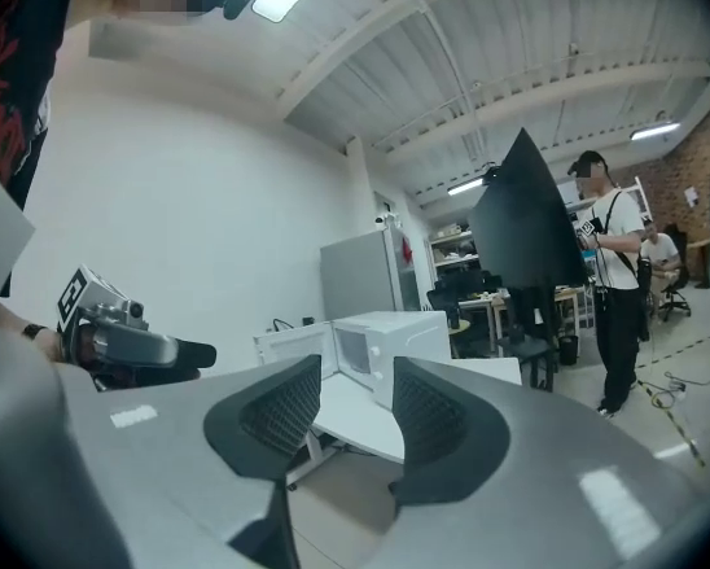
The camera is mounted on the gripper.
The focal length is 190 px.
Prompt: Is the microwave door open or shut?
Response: The microwave door is open.

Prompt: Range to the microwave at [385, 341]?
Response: roughly 54 cm

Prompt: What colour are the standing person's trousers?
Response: Black

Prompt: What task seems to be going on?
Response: Using hand-held grippers near a kitchen appliance

